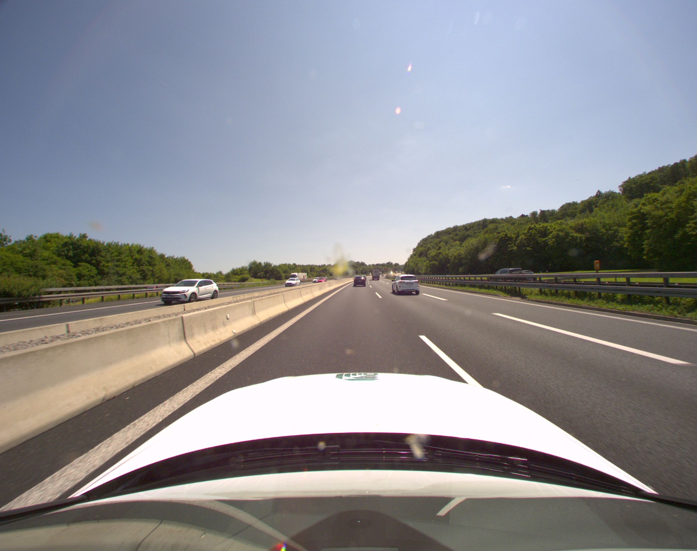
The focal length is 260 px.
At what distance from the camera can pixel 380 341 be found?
19.7ft

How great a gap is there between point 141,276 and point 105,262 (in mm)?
11189

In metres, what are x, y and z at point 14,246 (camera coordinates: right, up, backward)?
(-52.85, 4.17, -40.63)

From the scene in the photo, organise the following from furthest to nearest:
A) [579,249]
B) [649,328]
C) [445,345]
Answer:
[579,249]
[649,328]
[445,345]

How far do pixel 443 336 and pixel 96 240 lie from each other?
7108 cm

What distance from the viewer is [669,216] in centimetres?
3408

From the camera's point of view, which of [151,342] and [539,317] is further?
[539,317]

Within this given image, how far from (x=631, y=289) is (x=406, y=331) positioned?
10.6 m

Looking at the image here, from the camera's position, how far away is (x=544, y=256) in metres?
77.0

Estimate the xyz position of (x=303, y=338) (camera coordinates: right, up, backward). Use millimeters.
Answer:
(-1221, -1572, -6465)

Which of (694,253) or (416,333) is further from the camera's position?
(694,253)

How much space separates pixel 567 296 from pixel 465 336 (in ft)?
37.3

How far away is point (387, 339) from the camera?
6322 millimetres

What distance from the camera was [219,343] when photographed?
6.00 metres

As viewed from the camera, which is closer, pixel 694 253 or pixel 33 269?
pixel 694 253

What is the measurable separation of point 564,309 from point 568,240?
258ft

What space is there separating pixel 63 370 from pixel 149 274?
257 ft

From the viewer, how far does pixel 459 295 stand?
66.1 ft

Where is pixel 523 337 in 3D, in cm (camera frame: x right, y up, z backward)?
(412, -152, -630)

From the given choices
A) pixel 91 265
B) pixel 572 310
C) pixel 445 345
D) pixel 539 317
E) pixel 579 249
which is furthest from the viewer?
pixel 579 249

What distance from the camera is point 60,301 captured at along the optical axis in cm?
1653

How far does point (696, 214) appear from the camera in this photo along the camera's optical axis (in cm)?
3094

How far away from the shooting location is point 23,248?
138 ft
